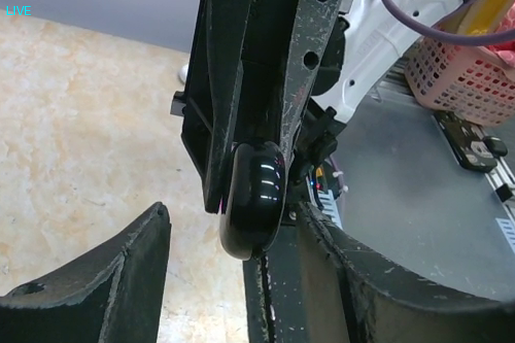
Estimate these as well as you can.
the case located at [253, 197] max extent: 4 centimeters
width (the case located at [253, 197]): 2 centimeters
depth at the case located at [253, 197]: 14 centimeters
